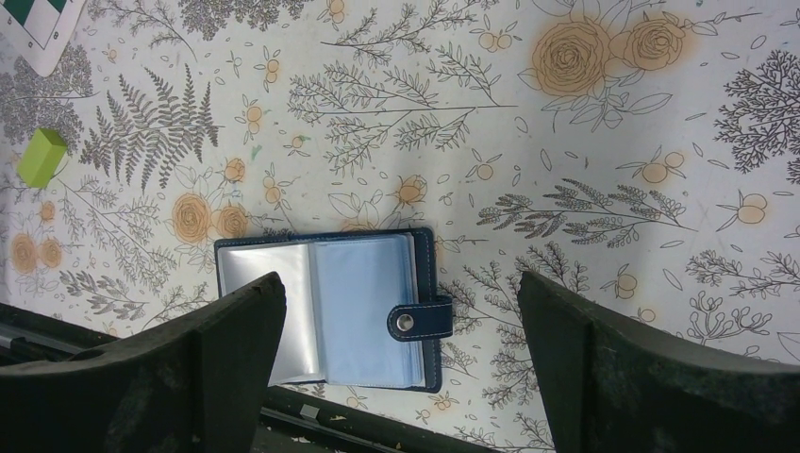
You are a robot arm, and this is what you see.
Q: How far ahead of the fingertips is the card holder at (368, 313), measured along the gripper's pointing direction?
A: 4.4 cm
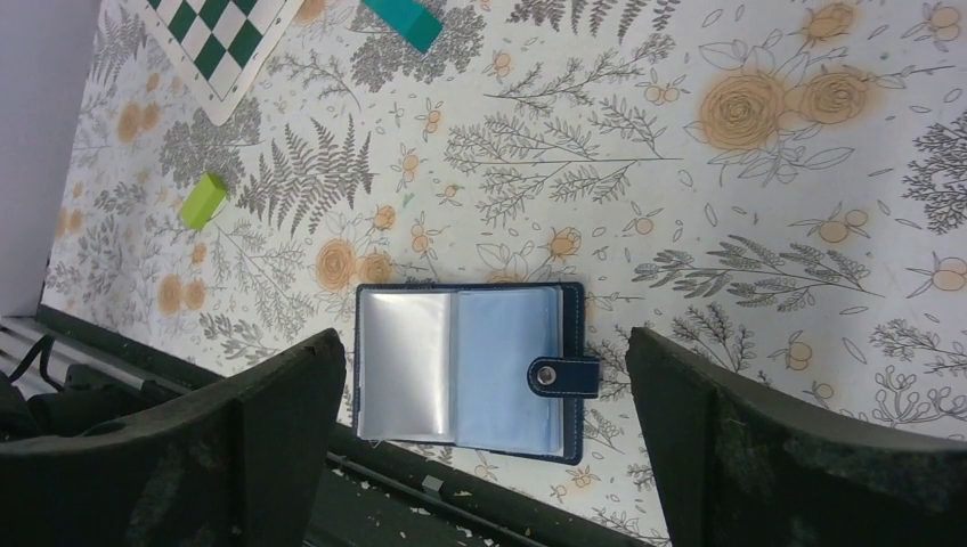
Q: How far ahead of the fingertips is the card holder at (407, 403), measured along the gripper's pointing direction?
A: 6.0 cm
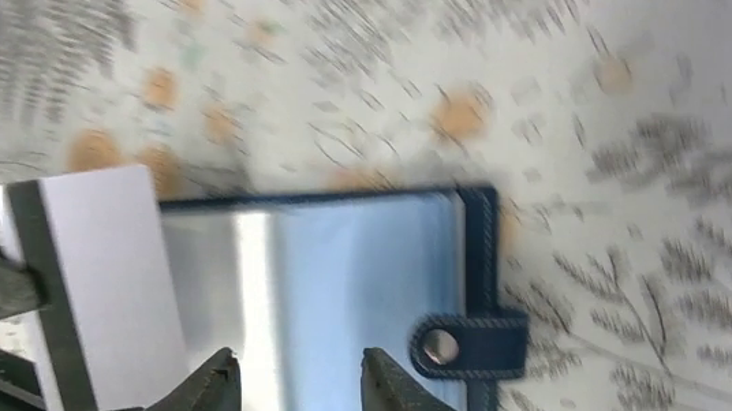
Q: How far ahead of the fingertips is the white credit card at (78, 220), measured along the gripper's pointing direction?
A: 6.1 cm
